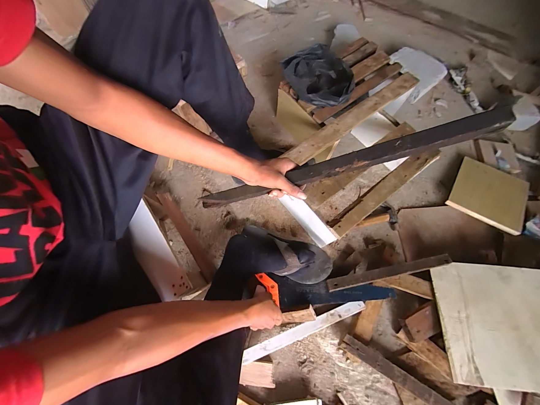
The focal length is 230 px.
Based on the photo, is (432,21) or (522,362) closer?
(522,362)

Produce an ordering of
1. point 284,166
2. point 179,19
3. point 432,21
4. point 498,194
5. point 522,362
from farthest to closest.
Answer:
point 432,21 → point 498,194 → point 522,362 → point 284,166 → point 179,19

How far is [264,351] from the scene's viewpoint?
0.583m

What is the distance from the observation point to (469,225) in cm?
71.5

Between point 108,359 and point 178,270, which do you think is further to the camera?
point 178,270

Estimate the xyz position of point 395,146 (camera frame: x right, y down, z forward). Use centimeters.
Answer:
(20.6, -9.2, 37.9)

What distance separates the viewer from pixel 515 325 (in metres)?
0.550

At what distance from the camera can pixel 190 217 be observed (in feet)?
2.424

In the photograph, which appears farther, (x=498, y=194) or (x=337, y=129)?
(x=498, y=194)

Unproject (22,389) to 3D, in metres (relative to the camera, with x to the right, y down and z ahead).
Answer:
(-0.212, 0.160, 0.198)

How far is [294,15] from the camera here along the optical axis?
106.3cm

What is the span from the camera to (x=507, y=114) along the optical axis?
1.062ft

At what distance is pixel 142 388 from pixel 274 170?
394 mm

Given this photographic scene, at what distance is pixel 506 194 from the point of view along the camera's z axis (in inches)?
28.15

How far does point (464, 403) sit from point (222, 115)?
2.910 feet

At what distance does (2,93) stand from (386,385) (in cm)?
100.2

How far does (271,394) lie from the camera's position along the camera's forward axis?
0.578m

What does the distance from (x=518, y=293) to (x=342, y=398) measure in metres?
0.515

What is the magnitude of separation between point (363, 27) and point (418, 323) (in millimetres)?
1236

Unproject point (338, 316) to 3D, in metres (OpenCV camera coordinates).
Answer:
(0.178, 0.295, 0.599)

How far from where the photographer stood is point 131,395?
1.046 feet

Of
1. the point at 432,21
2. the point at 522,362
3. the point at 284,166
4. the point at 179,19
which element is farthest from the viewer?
the point at 432,21

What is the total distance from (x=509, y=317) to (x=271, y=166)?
2.232ft
